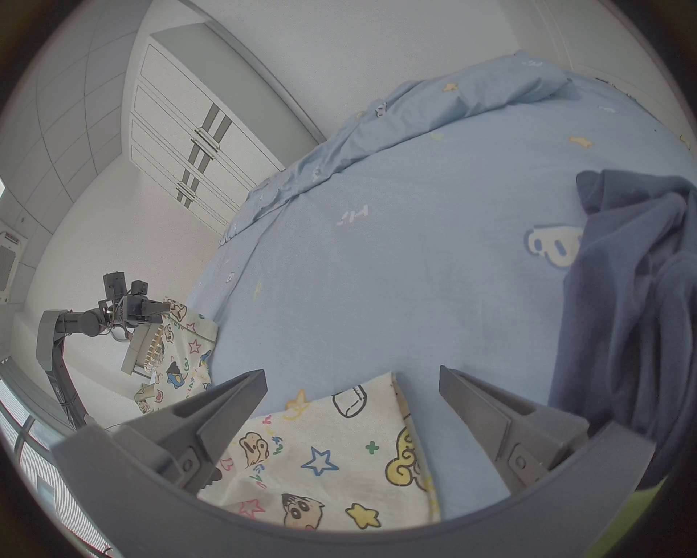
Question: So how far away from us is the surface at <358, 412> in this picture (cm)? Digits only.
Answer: 10.2

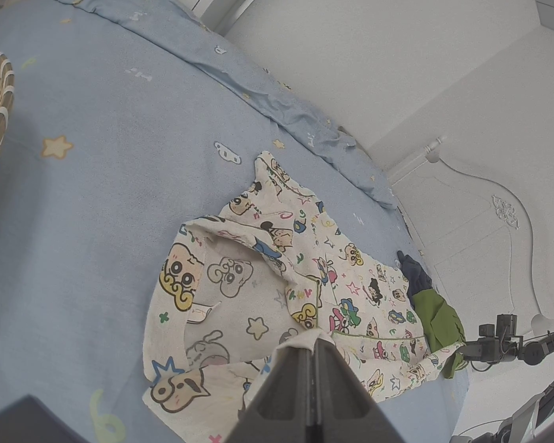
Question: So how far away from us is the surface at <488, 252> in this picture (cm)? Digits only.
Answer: 69.1

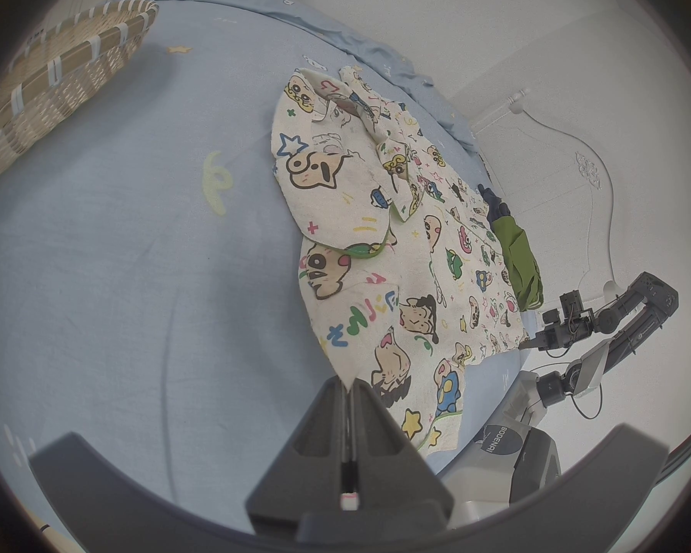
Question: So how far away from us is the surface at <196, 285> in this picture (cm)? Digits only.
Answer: 9.4

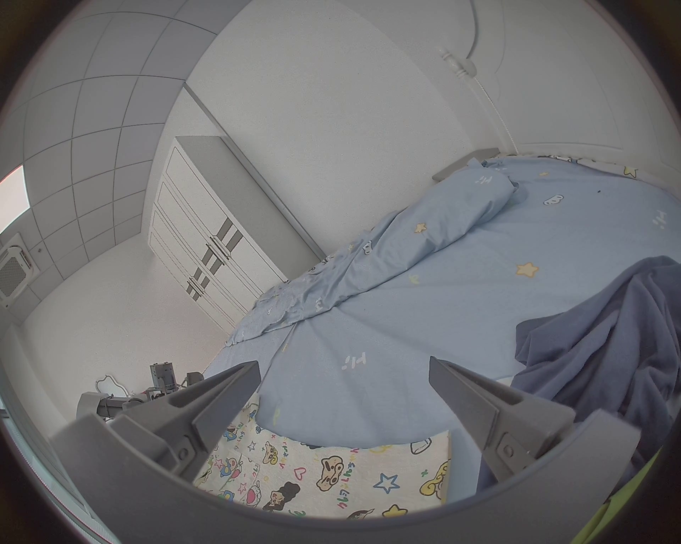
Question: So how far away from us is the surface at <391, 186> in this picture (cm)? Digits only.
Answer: 129.2

